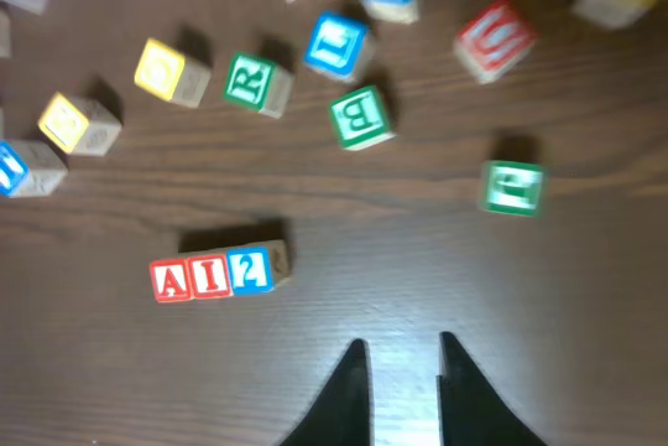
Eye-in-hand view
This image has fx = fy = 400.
how far and which way, in camera directions (left/right, up/down, forward/back), is the cube at (x=260, y=82) from the block at (x=171, y=74)?
Answer: 6 centimeters to the right / 1 centimeter down / 1 centimeter back
Is the cube at (x=260, y=82) wider than 6.4 centimeters across? Write 1 for yes and 0 for no.
Answer: 0
